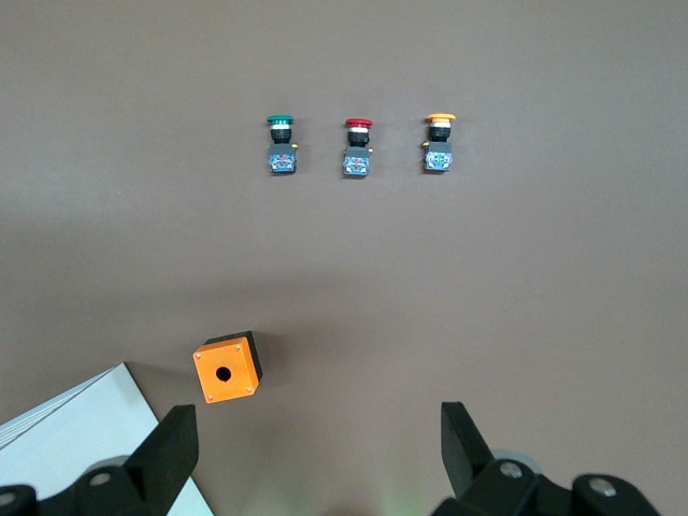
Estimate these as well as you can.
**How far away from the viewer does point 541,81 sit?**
around 590 mm

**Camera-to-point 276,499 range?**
around 691 mm

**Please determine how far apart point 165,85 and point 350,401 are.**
around 554 mm

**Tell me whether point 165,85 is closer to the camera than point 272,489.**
yes

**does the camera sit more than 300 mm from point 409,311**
yes

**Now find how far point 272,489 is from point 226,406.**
around 164 mm

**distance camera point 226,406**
around 667 mm

